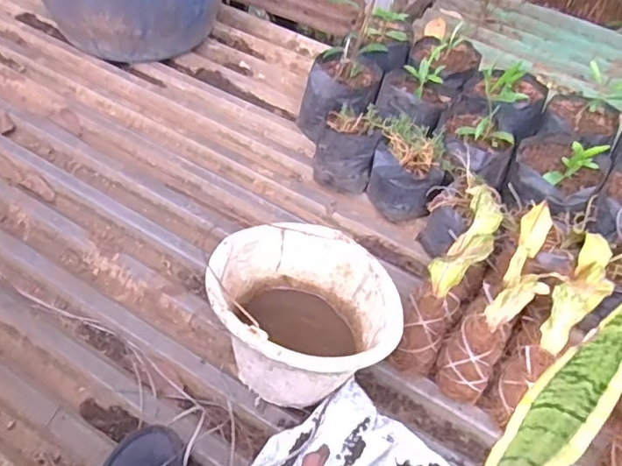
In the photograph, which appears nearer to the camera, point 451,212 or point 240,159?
point 451,212

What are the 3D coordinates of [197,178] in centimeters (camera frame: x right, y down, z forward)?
(-21.6, -10.5, 110.2)

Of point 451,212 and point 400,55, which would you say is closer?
point 451,212

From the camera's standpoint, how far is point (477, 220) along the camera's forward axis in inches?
34.13

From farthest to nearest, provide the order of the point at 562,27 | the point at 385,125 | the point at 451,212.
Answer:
the point at 562,27 → the point at 385,125 → the point at 451,212

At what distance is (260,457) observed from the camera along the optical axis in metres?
0.737

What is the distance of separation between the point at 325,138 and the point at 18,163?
0.575 m

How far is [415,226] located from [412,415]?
0.378 meters

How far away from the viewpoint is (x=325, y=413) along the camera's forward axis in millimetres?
755

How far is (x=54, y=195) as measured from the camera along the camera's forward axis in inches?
40.92

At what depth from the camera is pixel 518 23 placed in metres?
1.592

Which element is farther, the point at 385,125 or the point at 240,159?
the point at 240,159

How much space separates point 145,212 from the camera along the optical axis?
40.57 inches

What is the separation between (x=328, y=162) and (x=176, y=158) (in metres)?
0.302

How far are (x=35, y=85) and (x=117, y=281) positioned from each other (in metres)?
0.576

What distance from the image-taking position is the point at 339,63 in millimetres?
1147

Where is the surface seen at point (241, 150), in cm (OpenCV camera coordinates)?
(-14.2, -17.0, 117.9)

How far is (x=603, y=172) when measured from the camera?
3.289ft

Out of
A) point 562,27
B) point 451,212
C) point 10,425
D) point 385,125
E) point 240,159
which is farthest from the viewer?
point 562,27

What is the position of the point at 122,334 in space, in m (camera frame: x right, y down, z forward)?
(-0.284, 0.152, 0.867)

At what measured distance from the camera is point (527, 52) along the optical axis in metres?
1.501

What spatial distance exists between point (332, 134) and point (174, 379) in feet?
1.659

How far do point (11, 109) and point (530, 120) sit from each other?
1.032 m
